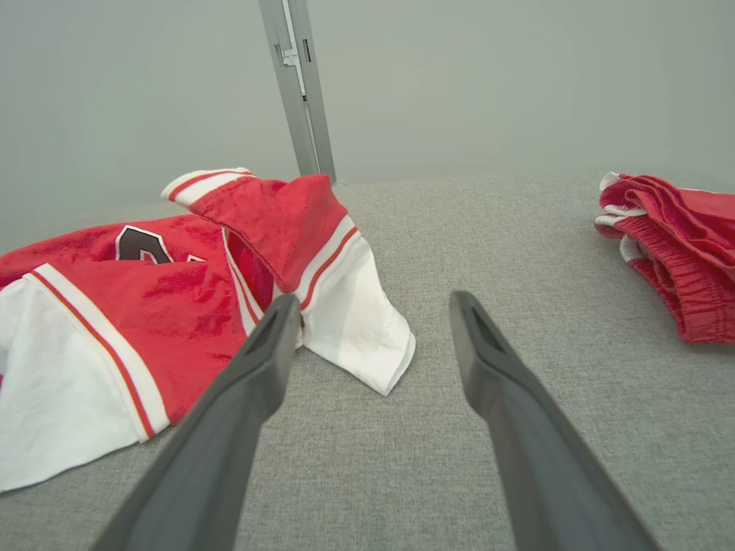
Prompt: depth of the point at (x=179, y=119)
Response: Roughly 0.726 m

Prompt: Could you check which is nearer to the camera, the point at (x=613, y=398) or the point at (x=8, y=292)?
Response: The point at (x=613, y=398)

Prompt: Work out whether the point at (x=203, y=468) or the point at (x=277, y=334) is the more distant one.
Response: The point at (x=277, y=334)

